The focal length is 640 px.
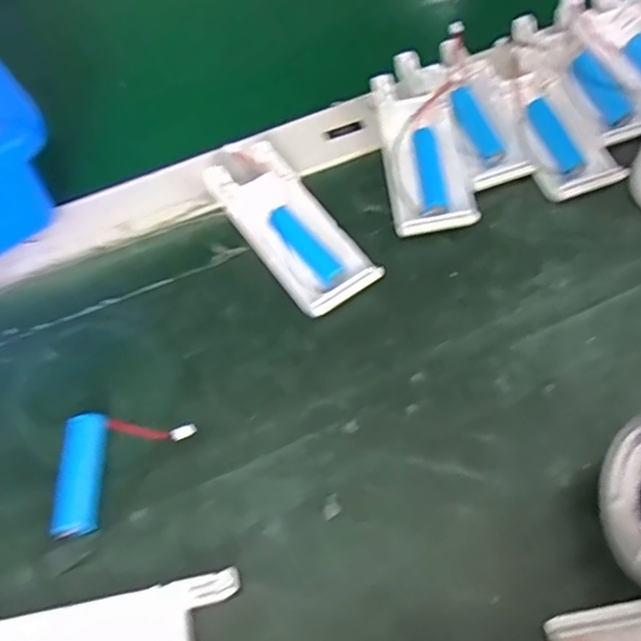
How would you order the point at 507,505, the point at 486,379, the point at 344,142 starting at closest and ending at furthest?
the point at 507,505, the point at 486,379, the point at 344,142

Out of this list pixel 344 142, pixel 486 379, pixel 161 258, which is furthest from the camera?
pixel 344 142

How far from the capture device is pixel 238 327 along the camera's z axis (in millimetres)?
315

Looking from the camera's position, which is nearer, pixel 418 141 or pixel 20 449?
pixel 20 449

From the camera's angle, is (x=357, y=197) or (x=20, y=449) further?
(x=357, y=197)

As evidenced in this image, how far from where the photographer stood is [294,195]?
0.339 meters

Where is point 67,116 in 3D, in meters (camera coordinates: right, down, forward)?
(-0.348, -0.280, 0.881)

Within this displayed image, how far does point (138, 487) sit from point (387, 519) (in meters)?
0.108

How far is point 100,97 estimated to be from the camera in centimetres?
89.8

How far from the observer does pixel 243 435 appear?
288mm

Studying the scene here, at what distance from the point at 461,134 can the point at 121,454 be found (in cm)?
24.4

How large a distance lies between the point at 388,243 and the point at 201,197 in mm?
105

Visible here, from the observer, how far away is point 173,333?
1.033 feet

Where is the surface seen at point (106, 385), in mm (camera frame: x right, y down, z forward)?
(-101, 30, 303)

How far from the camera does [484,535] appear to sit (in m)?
0.262

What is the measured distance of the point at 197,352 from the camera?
1.013 ft

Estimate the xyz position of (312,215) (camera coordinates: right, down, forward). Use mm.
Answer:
(-4, -55, 335)

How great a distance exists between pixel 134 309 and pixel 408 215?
149mm

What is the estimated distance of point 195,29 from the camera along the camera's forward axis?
89.8 centimetres

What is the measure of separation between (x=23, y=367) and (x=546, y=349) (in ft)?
0.818

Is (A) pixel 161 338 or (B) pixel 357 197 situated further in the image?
(B) pixel 357 197

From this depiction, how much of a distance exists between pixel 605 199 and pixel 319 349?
0.175m

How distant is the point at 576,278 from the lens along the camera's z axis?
323 millimetres
